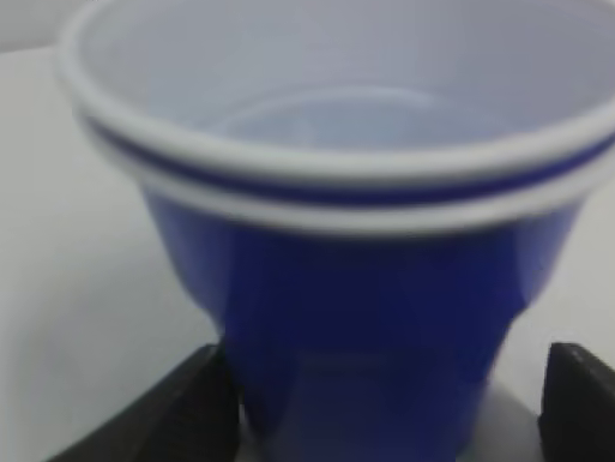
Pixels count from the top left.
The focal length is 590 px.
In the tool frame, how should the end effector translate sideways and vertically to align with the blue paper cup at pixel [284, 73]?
Left 2.0 cm, up 6.1 cm
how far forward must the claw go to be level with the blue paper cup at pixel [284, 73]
1.2 cm
